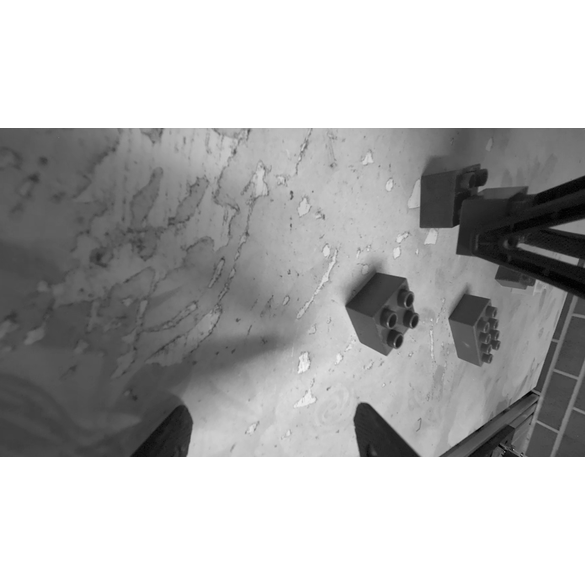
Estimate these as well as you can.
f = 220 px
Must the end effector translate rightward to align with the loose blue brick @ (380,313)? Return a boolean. True
